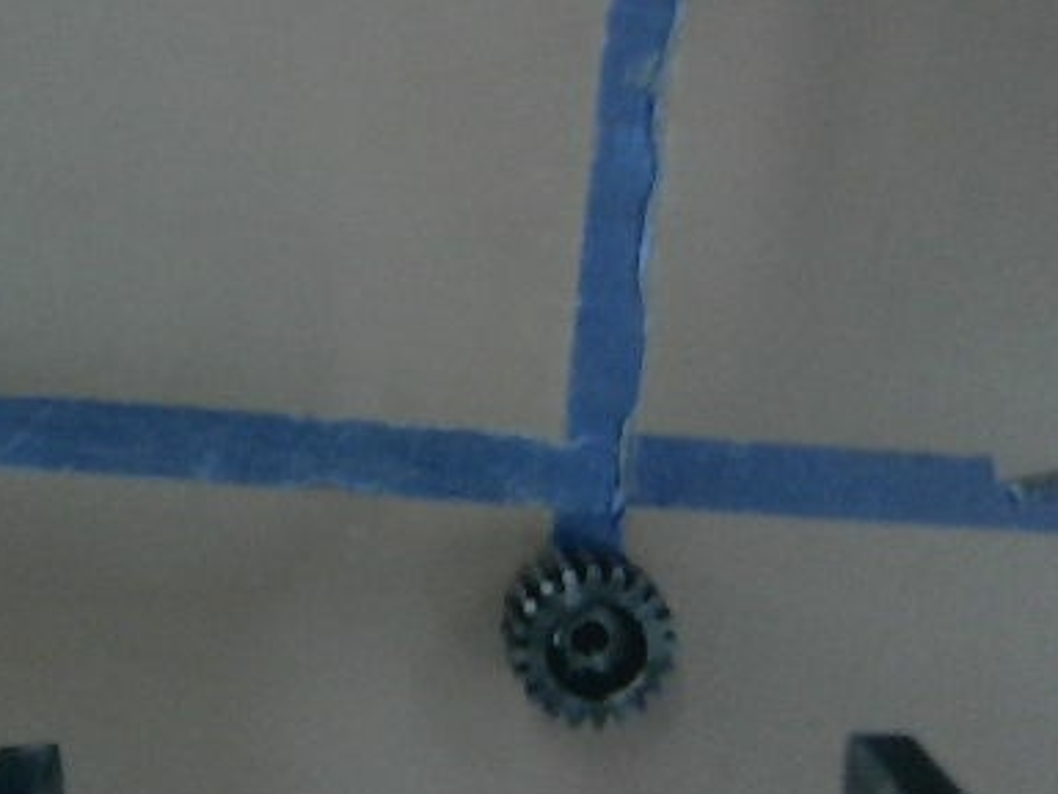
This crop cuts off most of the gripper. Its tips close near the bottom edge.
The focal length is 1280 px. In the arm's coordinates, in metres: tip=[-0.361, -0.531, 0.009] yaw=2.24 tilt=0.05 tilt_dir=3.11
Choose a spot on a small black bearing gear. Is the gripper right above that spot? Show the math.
Small black bearing gear: pixel (588, 621)
Going straight down, the gripper lands at: (432, 712)
Gap right in the image ~ 0.021 m
Gap up in the image ~ 0.013 m
Image right, in the arm's axes = (cos(yaw), sin(yaw)) = (cos(2.24), sin(2.24)) = (-0.620, 0.784)
Image up, in the arm's axes = (-sin(yaw), cos(yaw)) = (-0.784, -0.620)
Move = gap right * image right + gap up * image up = 0.021 * (-0.620, 0.784) + 0.013 * (-0.784, -0.620) = (-0.023, 0.008) m
Target = tip + move = (-0.361, -0.531) + (-0.023, 0.008) = (-0.384, -0.523) m
Distance to move = sqrt((-0.023)**2 + 0.008**2) = 0.024 m
Lined up (within 0.02 m)? 0.024 >= 0.02, so no
